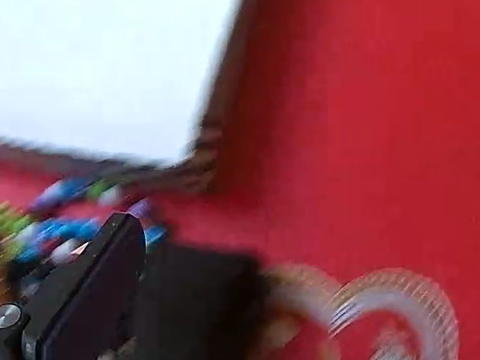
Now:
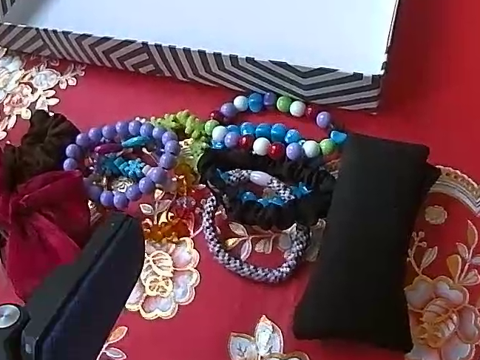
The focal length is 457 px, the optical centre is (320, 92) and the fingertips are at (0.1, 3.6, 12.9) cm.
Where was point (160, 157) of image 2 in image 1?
out of view
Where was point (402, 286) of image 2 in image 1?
out of view
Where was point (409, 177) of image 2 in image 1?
[218, 303]
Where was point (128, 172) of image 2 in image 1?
out of view
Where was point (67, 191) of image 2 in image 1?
out of view
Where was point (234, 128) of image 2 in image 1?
[46, 227]
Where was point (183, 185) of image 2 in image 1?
[3, 292]
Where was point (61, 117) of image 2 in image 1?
out of view
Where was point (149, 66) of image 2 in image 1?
out of view
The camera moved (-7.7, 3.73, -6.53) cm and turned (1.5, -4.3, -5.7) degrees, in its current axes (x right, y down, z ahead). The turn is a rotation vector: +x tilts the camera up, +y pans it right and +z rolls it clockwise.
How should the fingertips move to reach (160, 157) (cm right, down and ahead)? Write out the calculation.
In image 1: out of view, so can't triangulate
Depth ≈ 24.2 cm
Right of the camera ≈ -8.9 cm
Down from the camera ≈ 3.6 cm
From the fingertips = (right, down, depth) - fingertips = (-8.9, 3.6, 24.2) - (0.1, 3.6, 12.9) = (-9.0, 0.0, 11.3) cm
Would the fingertips close on that exact spot? no
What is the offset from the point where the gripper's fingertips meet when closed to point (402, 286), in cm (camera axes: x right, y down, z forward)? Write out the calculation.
In image 1: out of view, so can't triangulate
Depth ≈ 19.3 cm
Right of the camera ≈ 3.7 cm
Down from the camera ≈ 8.9 cm
From the fingertips = (right, down, depth) - fingertips = (3.7, 8.9, 19.3) - (0.1, 3.6, 12.9) = (3.6, 5.3, 6.4) cm
Would the fingertips close on that exact spot? no
